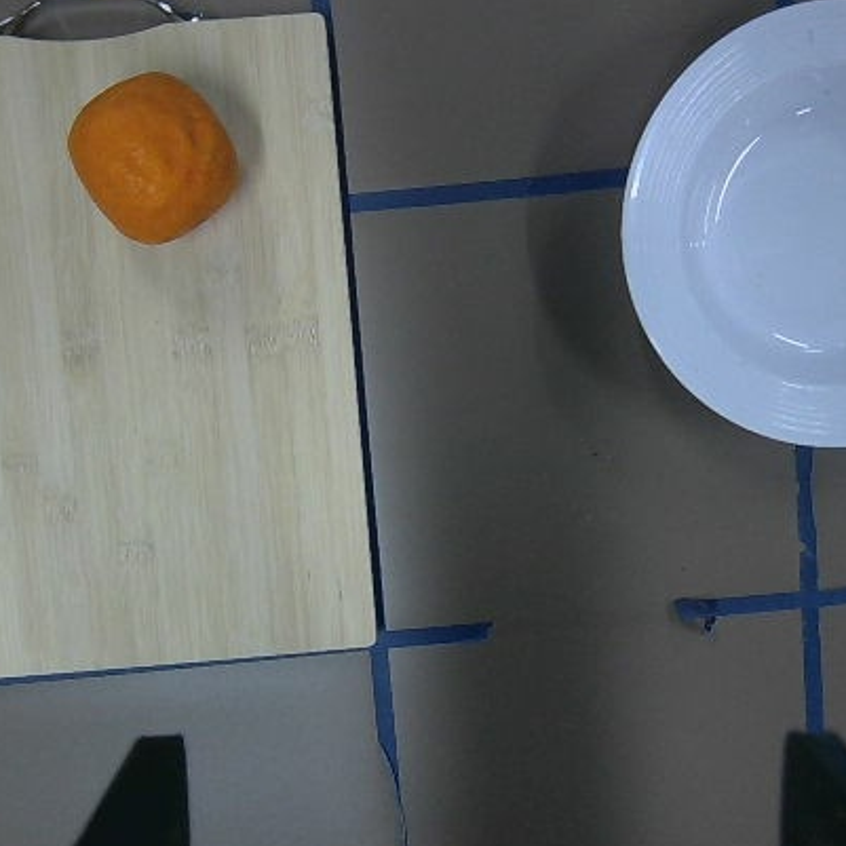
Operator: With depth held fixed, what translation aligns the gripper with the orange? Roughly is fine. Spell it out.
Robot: Left by five inches, then up by five inches.
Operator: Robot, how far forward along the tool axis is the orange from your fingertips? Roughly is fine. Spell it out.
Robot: Eleven inches.
